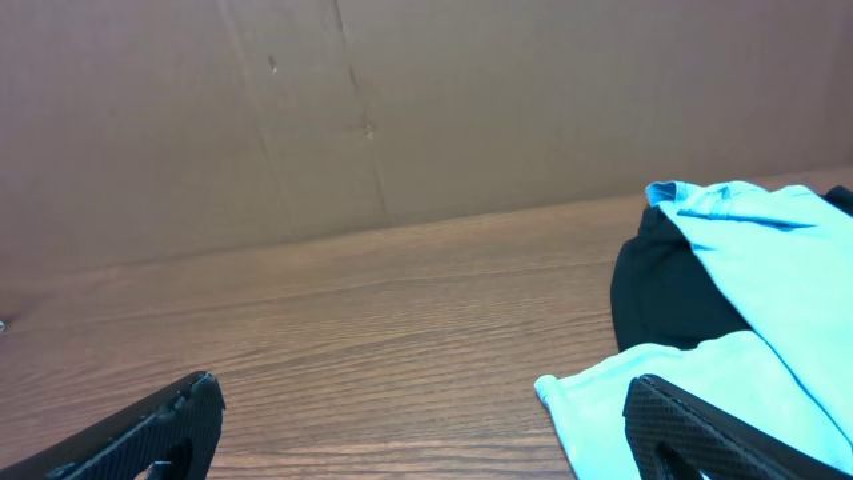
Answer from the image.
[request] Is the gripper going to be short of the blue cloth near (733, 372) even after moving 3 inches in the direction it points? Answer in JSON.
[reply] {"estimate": true}
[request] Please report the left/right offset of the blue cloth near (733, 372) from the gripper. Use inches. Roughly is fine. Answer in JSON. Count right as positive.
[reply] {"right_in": 8}
